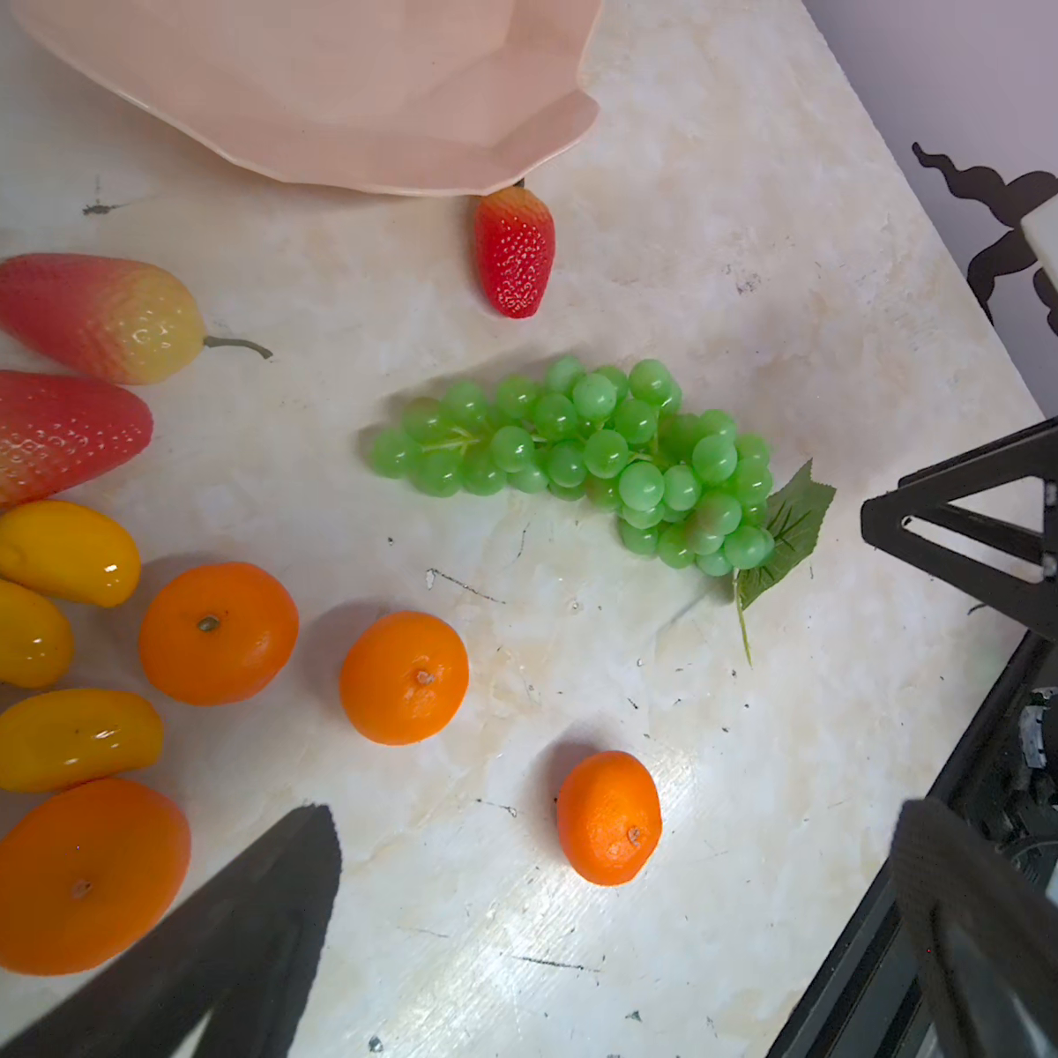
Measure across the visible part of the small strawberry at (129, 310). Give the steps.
Physical span: about 3.8 cm
Edge pixels: (115, 382), (139, 262)
Apparent span = sqrt((139 - 115)^2 + (382 - 262)^2) = 122 px
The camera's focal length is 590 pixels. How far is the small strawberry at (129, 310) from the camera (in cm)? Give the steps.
Distance from the camera = focal length * physical span / apparent span = 590 * 3.8 / 122 = 18.4 cm
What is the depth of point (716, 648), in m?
0.29
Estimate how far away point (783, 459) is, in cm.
35.4
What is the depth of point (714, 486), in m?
0.25
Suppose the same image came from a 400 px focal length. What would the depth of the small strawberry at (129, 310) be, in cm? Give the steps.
Distance from the camera = focal length * physical span / apparent span = 400 * 3.8 / 122 = 12.5 cm
